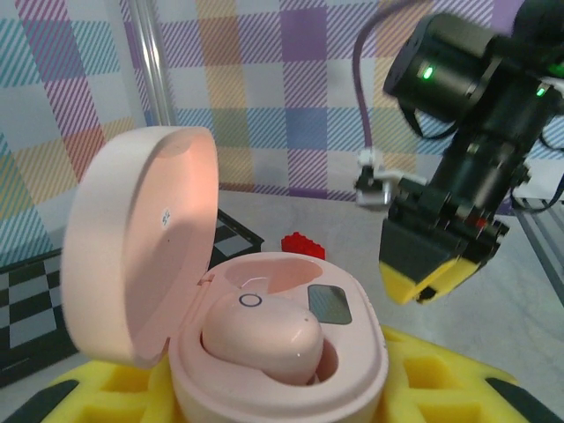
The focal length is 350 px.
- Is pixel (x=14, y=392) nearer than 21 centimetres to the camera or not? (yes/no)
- No
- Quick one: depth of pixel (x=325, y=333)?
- Pixel (x=325, y=333) appears at a camera distance of 6.6 centimetres.
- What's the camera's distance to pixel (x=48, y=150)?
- Pixel (x=48, y=150) is at a depth of 56.4 centimetres.
